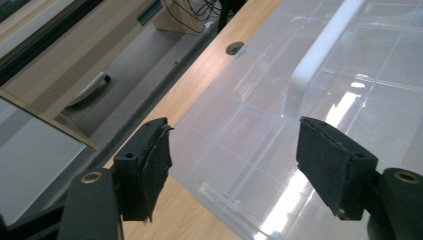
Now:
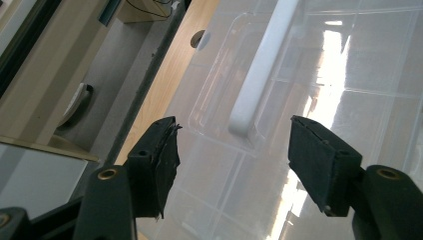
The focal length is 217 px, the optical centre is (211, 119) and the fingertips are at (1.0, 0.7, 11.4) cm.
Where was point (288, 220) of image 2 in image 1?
[299, 214]
